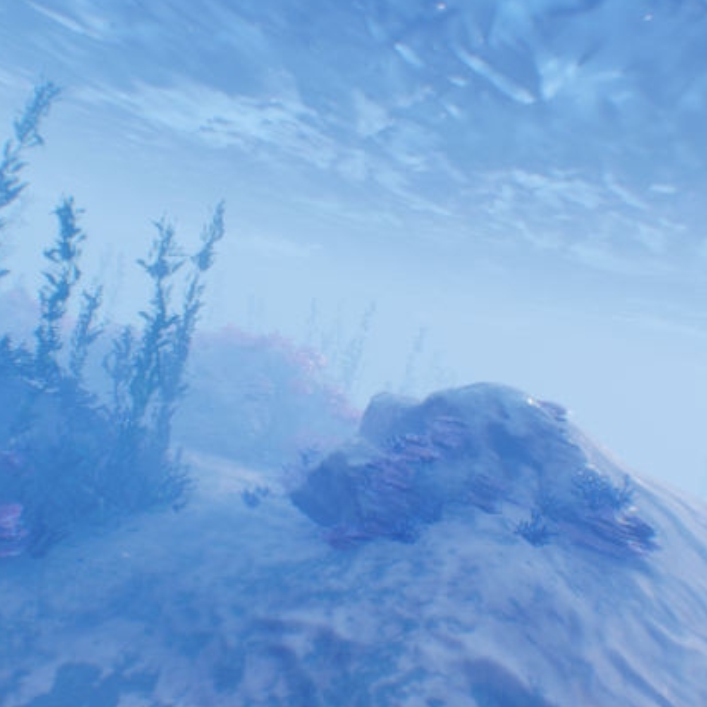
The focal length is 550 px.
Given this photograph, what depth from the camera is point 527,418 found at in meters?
11.8

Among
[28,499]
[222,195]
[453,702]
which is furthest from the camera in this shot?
[222,195]

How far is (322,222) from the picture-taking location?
37.2 meters

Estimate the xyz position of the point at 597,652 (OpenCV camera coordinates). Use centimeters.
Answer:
(343, 423, 814)

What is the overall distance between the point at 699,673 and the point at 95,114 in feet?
97.4

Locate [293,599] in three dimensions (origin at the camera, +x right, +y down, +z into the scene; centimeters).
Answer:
(-99, 389, 881)

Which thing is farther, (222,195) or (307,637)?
(222,195)

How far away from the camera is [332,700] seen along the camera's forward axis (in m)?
7.04

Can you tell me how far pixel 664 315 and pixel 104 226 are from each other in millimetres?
65794

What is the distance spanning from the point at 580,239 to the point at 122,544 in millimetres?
24429

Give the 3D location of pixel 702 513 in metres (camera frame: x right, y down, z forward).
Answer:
(7.76, 3.56, 12.90)

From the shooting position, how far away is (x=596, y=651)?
8148mm

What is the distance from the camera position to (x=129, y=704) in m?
7.12

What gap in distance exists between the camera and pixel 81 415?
43.6 ft

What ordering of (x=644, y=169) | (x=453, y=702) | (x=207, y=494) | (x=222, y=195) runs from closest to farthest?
1. (x=453, y=702)
2. (x=207, y=494)
3. (x=644, y=169)
4. (x=222, y=195)

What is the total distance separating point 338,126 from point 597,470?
15.2 metres

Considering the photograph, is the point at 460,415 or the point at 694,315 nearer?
the point at 460,415

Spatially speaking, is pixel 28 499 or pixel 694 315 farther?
pixel 694 315

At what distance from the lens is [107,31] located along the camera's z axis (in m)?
17.2

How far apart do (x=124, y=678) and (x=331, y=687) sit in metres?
2.86

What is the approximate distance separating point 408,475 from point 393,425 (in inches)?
173

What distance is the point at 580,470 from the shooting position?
11131mm

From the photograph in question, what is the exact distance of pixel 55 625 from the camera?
8.27m
